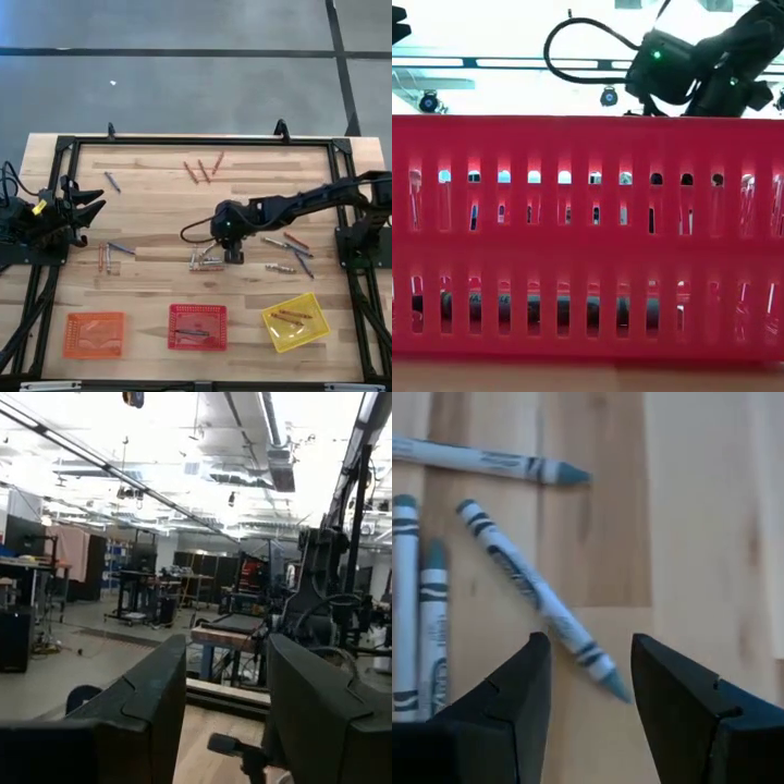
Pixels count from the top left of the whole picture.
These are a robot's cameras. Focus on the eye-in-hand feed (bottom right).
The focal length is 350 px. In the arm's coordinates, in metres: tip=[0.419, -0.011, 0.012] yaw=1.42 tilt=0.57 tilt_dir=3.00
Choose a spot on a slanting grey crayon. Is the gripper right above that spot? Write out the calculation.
Slanting grey crayon: at (535, 594)
Spot straight below the gripper: (593, 650)
Error right in the image ≈ -0.021 m
Error up in the image ≈ 0.020 m
Image right, in the arm's axes = (cos(yaw), sin(yaw)) = (cos(1.42), sin(1.42)) = (0.150, 0.989)
Image up, in the arm's axes = (-sin(yaw), cos(yaw)) = (-0.989, 0.150)
Move = error right * image right + error up * image up = -0.021 * (0.150, 0.989) + 0.020 * (-0.989, 0.150) = (-0.023, -0.018) m
Goal = tip + move = (0.419, -0.011) + (-0.023, -0.018) = (0.396, -0.029) m
Length of the move = sqrt((-0.023)^2 + (-0.018)^2) = 0.029 m
Lined up (within 0.02 m)? 0.029 >= 0.02, so no
